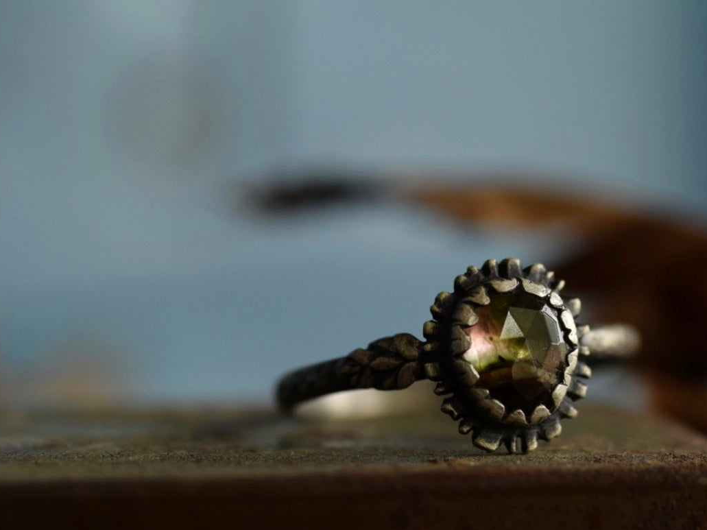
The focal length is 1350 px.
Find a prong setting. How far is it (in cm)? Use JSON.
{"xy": [465, 376], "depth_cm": 6.9}
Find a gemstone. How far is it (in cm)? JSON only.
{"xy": [517, 350], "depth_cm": 7.0}
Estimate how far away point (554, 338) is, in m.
0.071
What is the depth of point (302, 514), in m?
0.063
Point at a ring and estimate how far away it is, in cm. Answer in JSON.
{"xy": [486, 358], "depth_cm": 7.0}
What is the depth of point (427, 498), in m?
0.063
